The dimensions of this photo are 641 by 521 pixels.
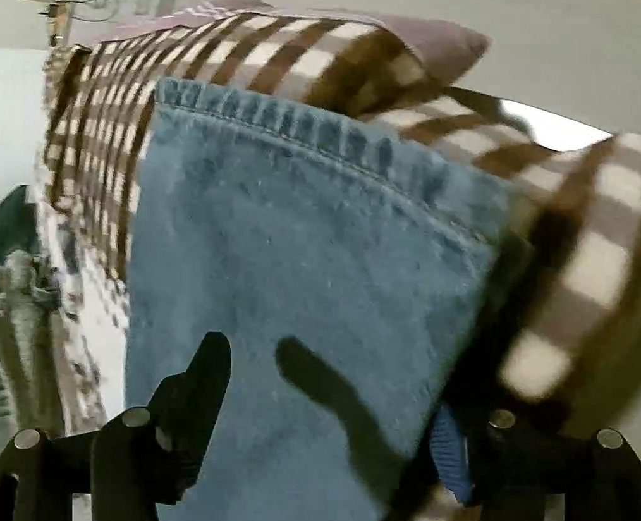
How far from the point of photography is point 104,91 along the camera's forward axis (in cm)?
34.7

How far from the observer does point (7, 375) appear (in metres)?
0.53

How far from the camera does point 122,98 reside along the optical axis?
0.988 feet

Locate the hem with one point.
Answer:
(318, 141)

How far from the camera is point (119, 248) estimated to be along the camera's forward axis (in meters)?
0.28

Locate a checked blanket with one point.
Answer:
(590, 255)

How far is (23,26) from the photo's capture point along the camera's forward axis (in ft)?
4.70

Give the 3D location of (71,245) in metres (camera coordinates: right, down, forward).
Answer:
(-0.332, -0.018, 0.434)

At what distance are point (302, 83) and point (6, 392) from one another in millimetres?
778

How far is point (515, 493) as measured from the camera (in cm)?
5.6

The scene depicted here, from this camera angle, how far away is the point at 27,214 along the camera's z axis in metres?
1.53

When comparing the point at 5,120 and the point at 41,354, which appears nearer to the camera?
the point at 41,354

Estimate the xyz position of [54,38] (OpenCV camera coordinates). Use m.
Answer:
(-1.538, -1.259, 1.544)

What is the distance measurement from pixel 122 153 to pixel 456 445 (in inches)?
12.13

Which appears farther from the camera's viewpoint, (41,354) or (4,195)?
(4,195)

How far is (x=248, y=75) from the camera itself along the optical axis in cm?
20.9

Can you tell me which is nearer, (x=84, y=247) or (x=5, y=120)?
(x=84, y=247)

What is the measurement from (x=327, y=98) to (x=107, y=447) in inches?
7.07

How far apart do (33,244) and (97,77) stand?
1534 mm
